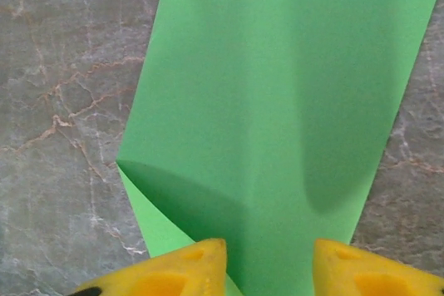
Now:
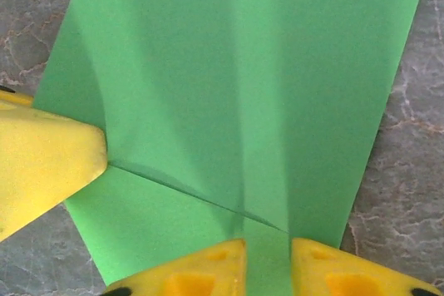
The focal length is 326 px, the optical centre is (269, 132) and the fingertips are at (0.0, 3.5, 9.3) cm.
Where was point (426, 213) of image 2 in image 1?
[426, 245]
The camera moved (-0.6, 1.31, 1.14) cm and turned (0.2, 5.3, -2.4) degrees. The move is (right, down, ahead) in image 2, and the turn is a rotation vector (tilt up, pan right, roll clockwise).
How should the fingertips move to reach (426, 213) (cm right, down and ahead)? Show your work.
Same point in image 1: (426, 245)
Lens distortion: small
With the camera's turn undone = (426, 245) rotated by (-0.2, -5.3, 2.4) degrees = (386, 248)
Disparity in x = 386 - 426 = -40 px
Pixels from centre = 386 - 269 = 117 px
Depth = (focal length * move right - pixels from centre * move ahead) / disparity = (326 * (-0.6) - 117 * 1.14) / (-40) = (-195.6 - 133.38) / (-40) = -328.98 / (-40) = 8.2 cm
Right of the camera = (x - centre x) * depth / focal length = (426 - 269) * 8.2 / 326 = 3.9 cm
Down from the camera = (y - centre y) * depth / focal length = (213 - 132) * 8.2 / 326 = 2.0 cm
Offset = (right, down, depth) - fingertips = (3.9, 2.0, 8.2) - (0.0, 3.5, 9.3) = (3.9, -1.5, -1.1) cm
Between the fingers? maybe
